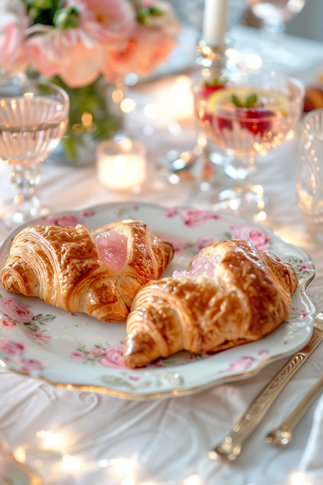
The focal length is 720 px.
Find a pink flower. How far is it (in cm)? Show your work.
Location: (64, 54)
Edges: (27, 40), (101, 68)
Span in the image = sqrt((101 - 27)**2 + (68 - 40)**2) = 79 px
Physical span ~ 7.9 cm
Depth = focal length * physical span / span in the image = 720 * 7.9 / 79 = 72.0 cm
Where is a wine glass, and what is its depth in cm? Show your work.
Location: (248, 127)
Edges: (236, 213), (258, 72)
Span in the image = sqrt((258 - 236)**2 + (213 - 72)**2) = 143 px
Physical span ~ 14.3 cm
Depth = focal length * physical span / span in the image = 720 * 14.3 / 143 = 72.0 cm
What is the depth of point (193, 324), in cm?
53.2
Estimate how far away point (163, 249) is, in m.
0.627
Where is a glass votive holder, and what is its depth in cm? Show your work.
Location: (121, 163)
Edges: (114, 138), (129, 190)
Span in the image = sqrt((129 - 114)**2 + (190 - 138)**2) = 54 px
Physical span ~ 5.9 cm
Depth = focal length * physical span / span in the image = 720 * 5.9 / 54 = 78.7 cm
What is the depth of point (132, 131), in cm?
90.3
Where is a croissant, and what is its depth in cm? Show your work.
Location: (210, 303)
Edges: (126, 340), (292, 269)
Span in the image = sqrt((292 - 126)**2 + (340 - 269)**2) = 181 px
Physical span ~ 13.5 cm
Depth = focal length * physical span / span in the image = 720 * 13.5 / 181 = 53.7 cm
